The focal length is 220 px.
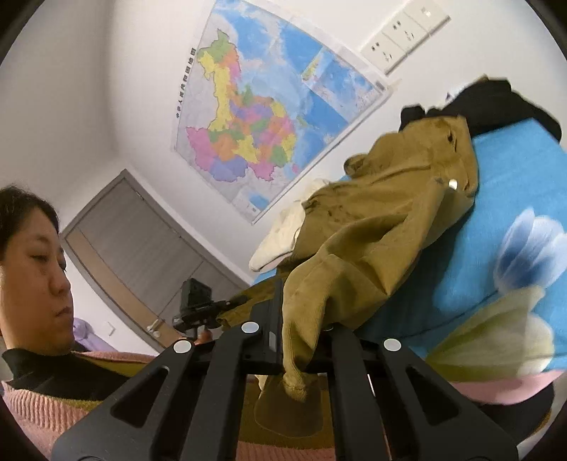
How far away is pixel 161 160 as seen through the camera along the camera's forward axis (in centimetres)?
122.2

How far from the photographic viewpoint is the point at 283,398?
68 mm

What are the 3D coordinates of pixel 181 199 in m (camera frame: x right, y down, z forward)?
(-0.719, -0.228, 1.445)

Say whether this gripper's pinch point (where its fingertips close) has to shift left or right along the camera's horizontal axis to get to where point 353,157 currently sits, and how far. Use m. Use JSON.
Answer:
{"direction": "right", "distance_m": 0.177}

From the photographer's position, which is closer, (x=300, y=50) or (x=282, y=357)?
(x=282, y=357)

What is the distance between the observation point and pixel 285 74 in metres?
0.50

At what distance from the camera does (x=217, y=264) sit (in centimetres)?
175.1

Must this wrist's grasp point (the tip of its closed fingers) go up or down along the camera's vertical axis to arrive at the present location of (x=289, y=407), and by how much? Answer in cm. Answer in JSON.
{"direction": "down", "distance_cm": 3.5}

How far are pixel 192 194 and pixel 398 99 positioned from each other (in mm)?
1233

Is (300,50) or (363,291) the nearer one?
(363,291)

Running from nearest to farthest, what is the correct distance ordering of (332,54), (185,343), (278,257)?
(185,343)
(332,54)
(278,257)

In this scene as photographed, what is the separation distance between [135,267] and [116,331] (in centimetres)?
57.1

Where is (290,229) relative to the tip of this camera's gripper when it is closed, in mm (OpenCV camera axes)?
(23, -43, 537)

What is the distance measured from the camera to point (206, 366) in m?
0.07

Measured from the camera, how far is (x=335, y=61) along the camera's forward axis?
40.9cm

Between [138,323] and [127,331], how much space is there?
0.439 ft

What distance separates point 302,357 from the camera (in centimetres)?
6.9

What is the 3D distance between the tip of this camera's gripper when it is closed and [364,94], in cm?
53.2

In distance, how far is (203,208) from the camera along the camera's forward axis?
1.36 meters

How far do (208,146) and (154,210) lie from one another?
1098 mm

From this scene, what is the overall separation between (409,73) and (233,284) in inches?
70.02

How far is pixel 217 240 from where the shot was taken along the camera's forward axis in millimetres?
1616

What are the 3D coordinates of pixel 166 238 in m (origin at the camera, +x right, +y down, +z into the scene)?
(-0.968, 0.056, 1.645)

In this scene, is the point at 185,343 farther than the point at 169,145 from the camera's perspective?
No

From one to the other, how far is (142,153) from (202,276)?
1085 mm

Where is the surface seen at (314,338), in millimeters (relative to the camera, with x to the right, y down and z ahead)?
(11, 39, 72)

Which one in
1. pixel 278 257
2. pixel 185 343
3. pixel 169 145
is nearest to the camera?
pixel 185 343
